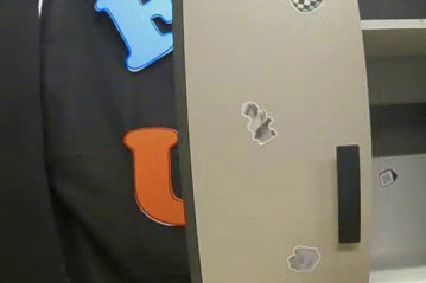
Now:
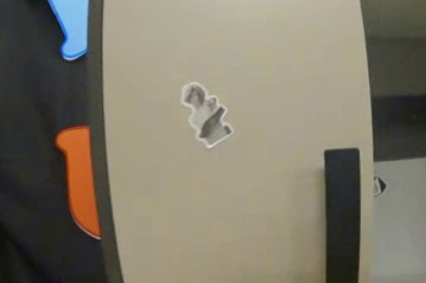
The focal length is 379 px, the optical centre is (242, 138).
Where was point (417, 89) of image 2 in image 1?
[425, 97]
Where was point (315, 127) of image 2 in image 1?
[331, 132]
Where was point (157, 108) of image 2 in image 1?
[224, 119]
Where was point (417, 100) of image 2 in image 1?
[424, 106]
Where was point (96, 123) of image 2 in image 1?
[182, 130]
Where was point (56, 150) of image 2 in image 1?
[124, 149]
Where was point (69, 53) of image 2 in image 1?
[133, 66]
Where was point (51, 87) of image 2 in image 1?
[118, 94]
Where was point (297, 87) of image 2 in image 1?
[319, 105]
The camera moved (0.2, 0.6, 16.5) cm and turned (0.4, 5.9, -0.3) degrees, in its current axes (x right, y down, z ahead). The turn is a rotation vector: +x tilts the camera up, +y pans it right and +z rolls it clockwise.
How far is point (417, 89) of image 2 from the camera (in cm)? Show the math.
Same point in image 1: (425, 97)
Lens distortion: too large to triangulate
Depth by eye ≈ 58.7 cm
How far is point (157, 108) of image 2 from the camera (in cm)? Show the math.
Same point in image 1: (224, 119)
Lens distortion: too large to triangulate
Depth by eye ≈ 33.8 cm
